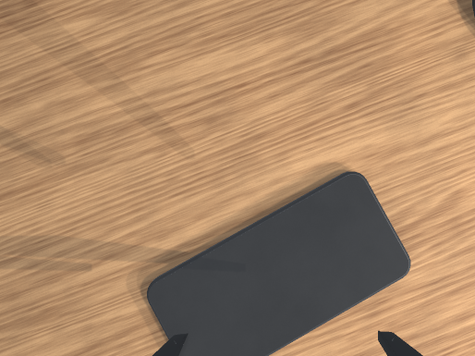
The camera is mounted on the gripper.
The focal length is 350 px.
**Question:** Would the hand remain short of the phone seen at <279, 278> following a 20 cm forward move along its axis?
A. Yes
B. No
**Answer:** B

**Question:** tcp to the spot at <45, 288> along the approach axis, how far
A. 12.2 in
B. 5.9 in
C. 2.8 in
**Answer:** C

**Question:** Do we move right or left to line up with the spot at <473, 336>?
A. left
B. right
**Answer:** B

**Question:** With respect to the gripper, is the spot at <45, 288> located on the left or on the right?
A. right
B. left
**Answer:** B

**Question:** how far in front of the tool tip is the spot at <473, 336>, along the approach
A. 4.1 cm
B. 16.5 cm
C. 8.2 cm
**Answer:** C

